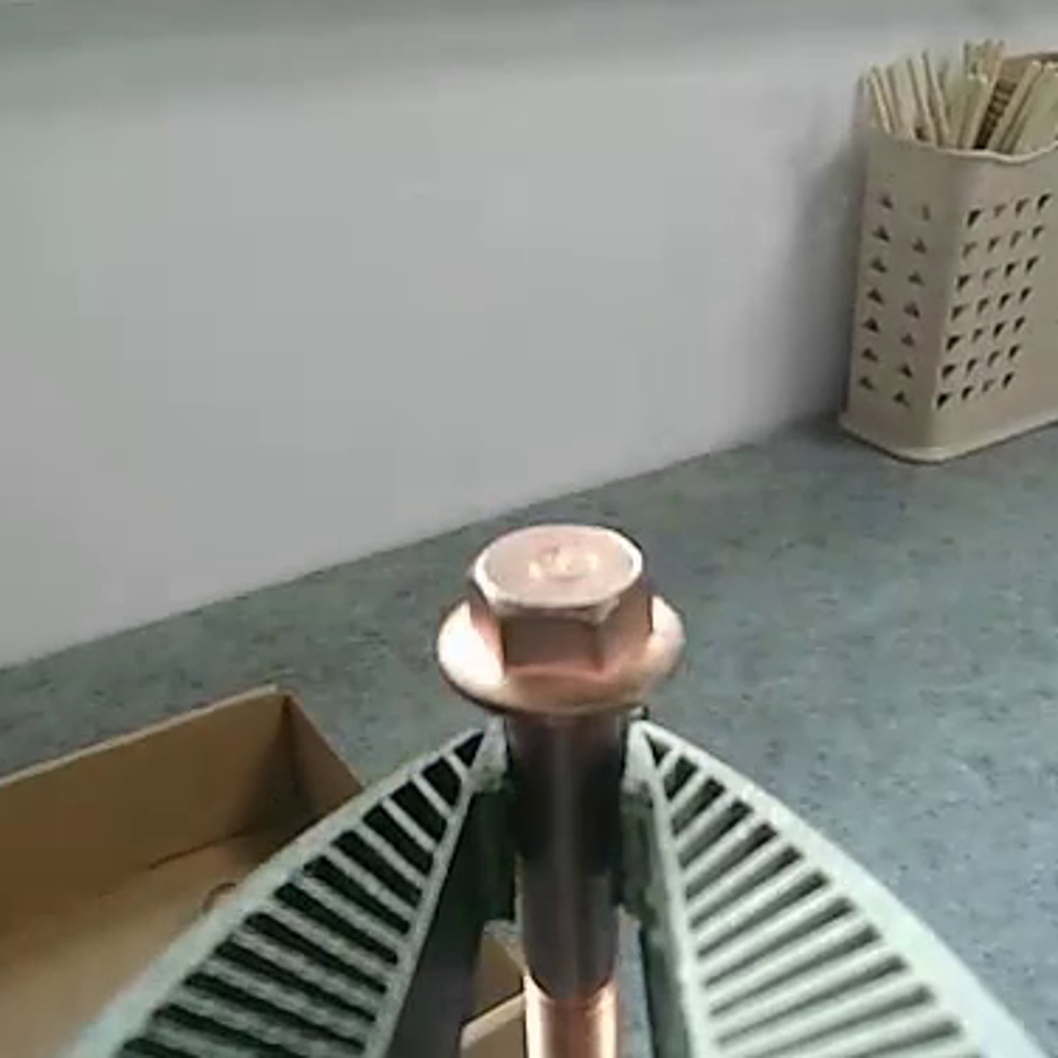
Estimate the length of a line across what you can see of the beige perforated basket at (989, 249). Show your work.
Real size ≈ 16.0 cm
Opposite edges: (980, 446), (1006, 157)
Apparent size = √((1006 − 980)² + (446 − 157)²) = 290 px
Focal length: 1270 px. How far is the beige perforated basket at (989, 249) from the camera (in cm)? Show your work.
Depth = focal length × real size / apparent size = 1270 × 16.0 / 290 = 70.1 cm
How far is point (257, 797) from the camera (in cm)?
42.6
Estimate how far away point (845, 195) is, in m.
0.669
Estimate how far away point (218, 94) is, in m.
0.459
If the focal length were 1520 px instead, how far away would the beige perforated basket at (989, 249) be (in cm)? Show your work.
Depth = focal length × real size / apparent size = 1520 × 16.0 / 290 = 83.9 cm
